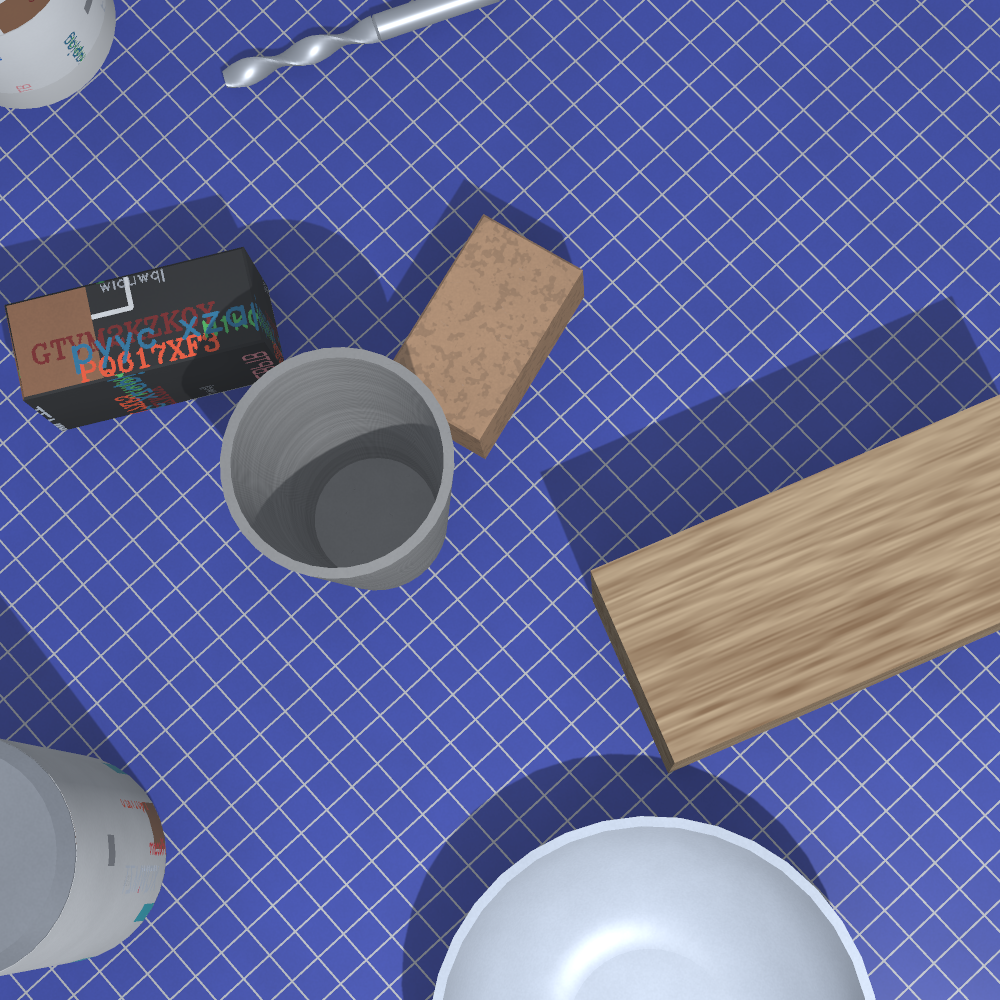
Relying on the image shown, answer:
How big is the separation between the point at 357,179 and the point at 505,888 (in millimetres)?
246

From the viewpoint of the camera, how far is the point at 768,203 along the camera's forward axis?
694mm

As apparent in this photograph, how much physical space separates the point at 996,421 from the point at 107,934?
1.005 ft

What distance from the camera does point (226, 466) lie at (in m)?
0.583

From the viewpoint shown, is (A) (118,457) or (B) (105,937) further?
(A) (118,457)

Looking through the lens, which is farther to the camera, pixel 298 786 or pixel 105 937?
pixel 298 786

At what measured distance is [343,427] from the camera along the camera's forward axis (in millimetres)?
647

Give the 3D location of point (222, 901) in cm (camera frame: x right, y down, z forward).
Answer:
(-8.9, 12.9, 66.4)

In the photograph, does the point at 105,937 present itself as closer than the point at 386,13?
Yes

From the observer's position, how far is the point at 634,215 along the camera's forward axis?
696 mm

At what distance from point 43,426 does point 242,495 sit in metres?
0.133

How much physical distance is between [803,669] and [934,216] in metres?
0.182

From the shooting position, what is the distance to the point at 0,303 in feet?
2.304

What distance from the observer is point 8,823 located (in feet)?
1.802

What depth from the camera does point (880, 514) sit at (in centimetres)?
60.1

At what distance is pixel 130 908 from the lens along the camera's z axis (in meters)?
0.629

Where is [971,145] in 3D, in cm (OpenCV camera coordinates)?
(15.9, -11.9, 69.4)
